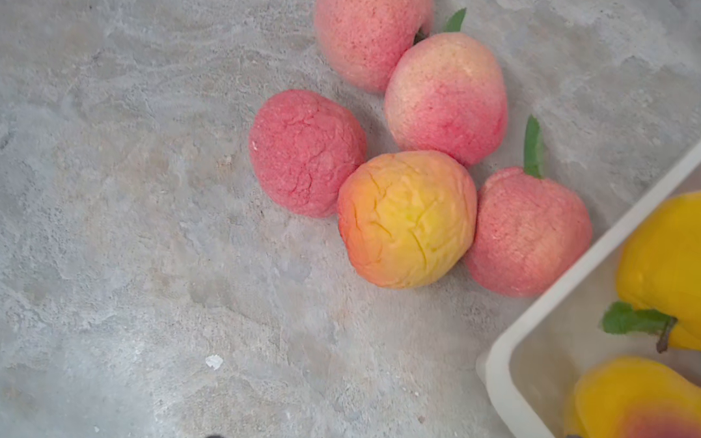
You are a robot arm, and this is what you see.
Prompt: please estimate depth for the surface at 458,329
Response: 0.247 m

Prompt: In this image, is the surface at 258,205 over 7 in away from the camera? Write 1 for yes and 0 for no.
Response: 1

